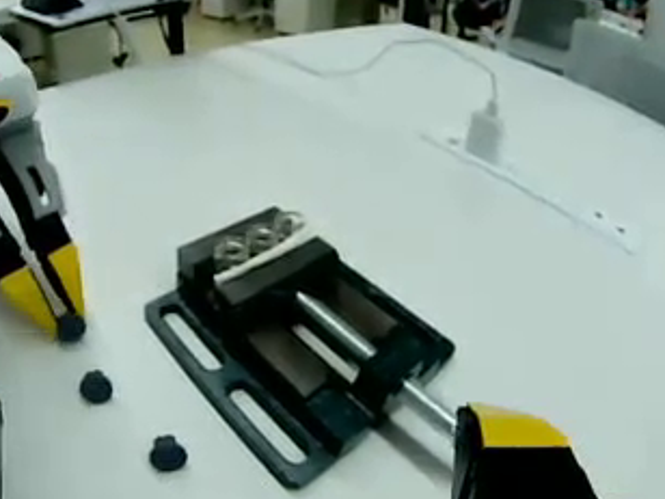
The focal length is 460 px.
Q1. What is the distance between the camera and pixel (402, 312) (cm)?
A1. 30.3 cm.

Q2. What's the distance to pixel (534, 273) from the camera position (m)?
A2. 0.361 m.

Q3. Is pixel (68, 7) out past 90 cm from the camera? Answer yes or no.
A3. No.

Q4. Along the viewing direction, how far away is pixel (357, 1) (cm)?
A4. 359.3 cm.

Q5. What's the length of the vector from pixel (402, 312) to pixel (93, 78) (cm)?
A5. 59.4 cm.

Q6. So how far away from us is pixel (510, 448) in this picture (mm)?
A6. 133 mm.

